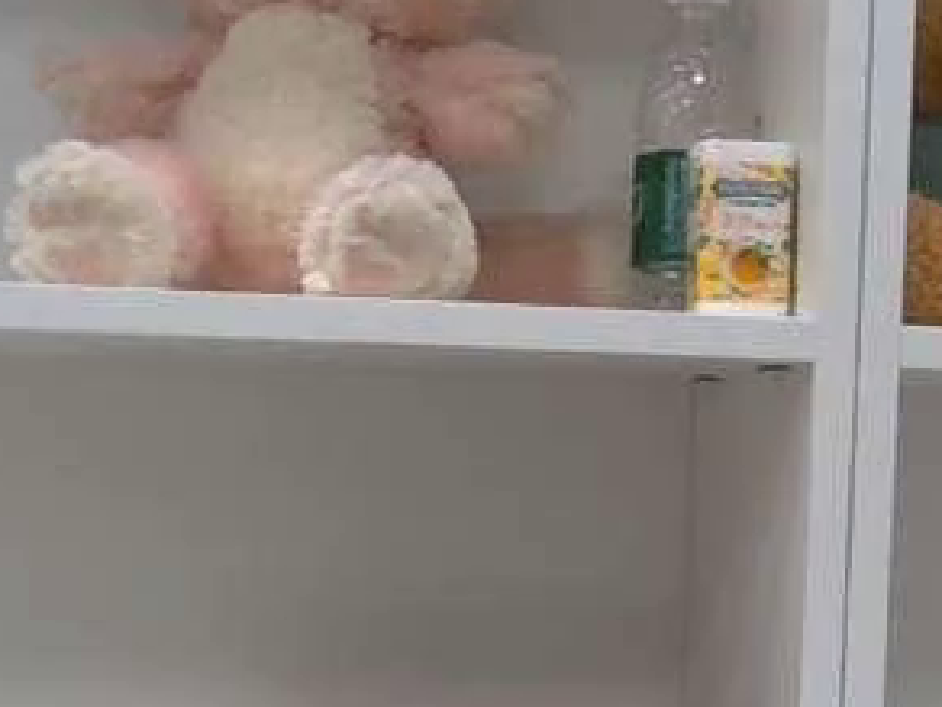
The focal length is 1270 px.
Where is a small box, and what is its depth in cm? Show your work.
Pixel: (746, 179)
Edges: (693, 226), (796, 228)
Size in pixels = √((796 − 693)² + (228 − 226)²) = 103 px
Actual size ≈ 4.6 cm
Distance = focal length × actual size / size in pixels = 1270 × 4.6 / 103 = 56.7 cm
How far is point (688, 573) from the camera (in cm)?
77.0
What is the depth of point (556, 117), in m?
0.623
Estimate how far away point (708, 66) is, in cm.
62.2
